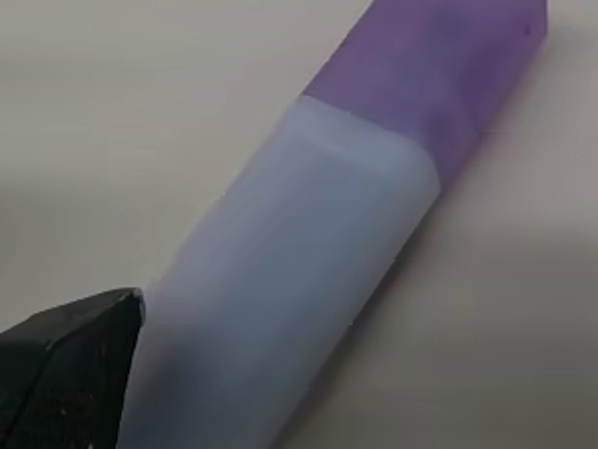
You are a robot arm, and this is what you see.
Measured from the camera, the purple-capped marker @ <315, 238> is 10.9 cm away.
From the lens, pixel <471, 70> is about 12.0 cm away.
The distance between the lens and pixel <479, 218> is 12.7 cm.
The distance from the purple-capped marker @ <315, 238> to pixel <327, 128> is 1.7 cm.
